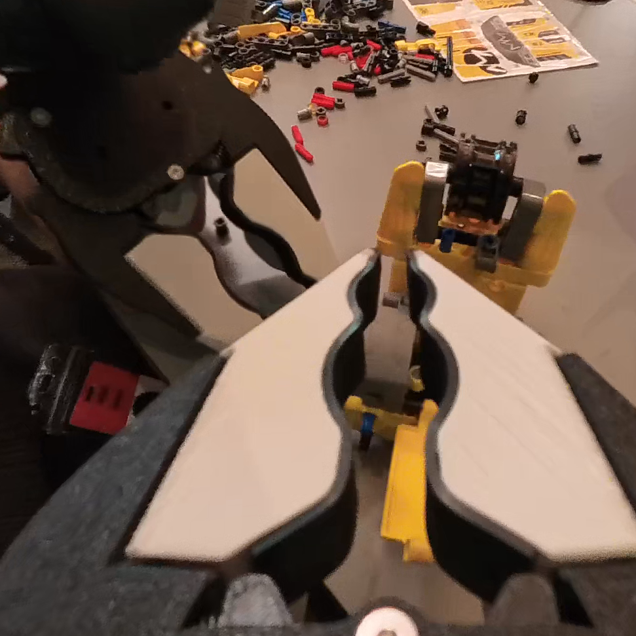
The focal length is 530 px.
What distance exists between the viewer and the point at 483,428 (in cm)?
7.8

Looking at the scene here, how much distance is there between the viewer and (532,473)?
0.232 ft

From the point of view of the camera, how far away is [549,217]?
0.582ft

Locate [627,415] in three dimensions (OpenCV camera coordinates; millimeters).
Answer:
(49, 16, 77)

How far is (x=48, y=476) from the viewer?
0.304 meters

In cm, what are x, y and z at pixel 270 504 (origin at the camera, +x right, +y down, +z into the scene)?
(-0.5, 2.4, 7.2)

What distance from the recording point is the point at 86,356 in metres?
0.391

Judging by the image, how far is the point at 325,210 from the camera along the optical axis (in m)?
0.324

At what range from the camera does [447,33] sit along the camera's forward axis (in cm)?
43.2

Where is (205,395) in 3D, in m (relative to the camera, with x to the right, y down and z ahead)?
(-0.017, 0.013, 0.092)

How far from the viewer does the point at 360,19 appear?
44.4 centimetres

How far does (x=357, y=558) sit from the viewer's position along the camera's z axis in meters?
0.217

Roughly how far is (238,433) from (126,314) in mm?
221
